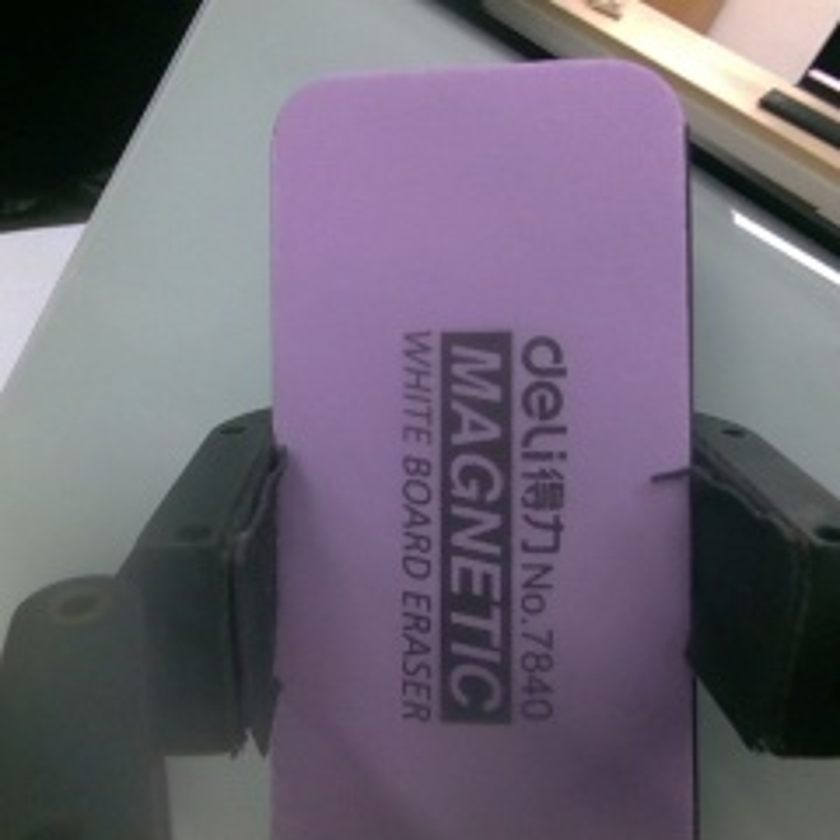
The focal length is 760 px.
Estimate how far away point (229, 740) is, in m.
0.076
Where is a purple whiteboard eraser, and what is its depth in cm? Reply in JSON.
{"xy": [484, 705], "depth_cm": 9.0}
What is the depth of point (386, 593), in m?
0.091
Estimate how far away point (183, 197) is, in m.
0.157
